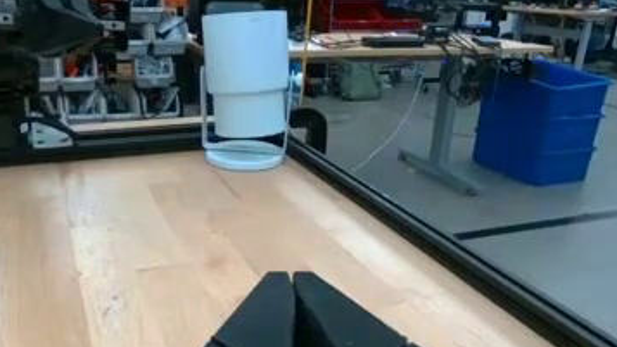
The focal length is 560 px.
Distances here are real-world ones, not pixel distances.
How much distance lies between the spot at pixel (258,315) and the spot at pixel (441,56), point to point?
2.70 metres
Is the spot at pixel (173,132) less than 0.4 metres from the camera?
No
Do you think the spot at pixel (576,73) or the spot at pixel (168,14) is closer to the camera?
The spot at pixel (168,14)
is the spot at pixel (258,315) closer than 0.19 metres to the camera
Yes
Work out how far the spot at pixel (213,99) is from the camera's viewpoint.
0.71 metres
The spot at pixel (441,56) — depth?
2.66 metres
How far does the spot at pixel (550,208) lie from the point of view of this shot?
2.95 metres
